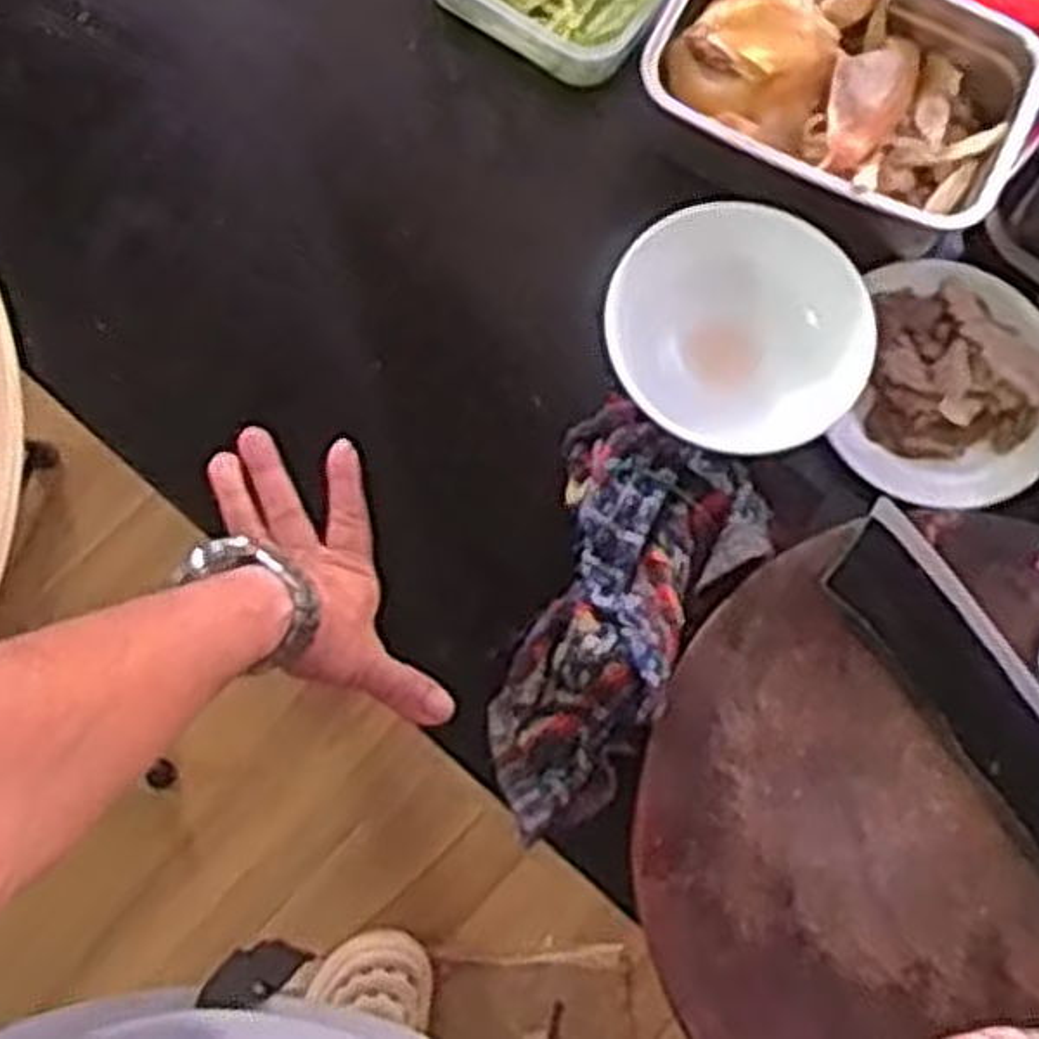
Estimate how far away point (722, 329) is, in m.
0.764
